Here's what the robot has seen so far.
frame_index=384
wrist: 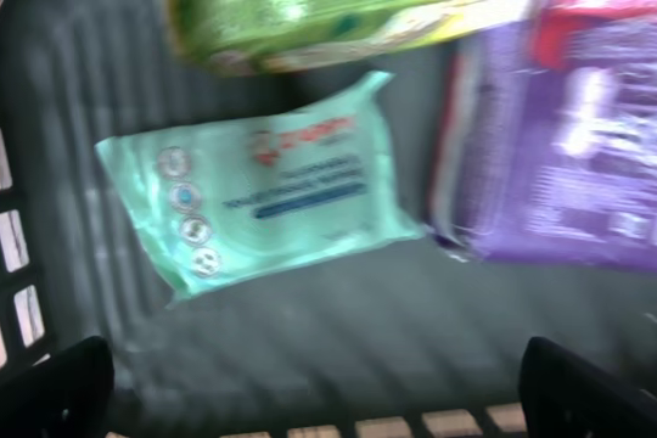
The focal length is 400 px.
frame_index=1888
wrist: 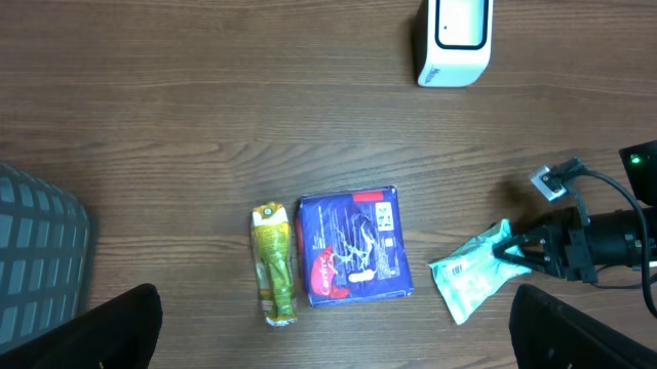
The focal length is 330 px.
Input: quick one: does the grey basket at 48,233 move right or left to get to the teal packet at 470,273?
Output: right
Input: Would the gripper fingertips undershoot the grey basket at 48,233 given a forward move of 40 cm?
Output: No.
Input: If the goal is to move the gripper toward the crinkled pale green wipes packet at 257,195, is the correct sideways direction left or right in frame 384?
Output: left
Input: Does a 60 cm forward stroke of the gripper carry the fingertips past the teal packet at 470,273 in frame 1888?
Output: Yes.
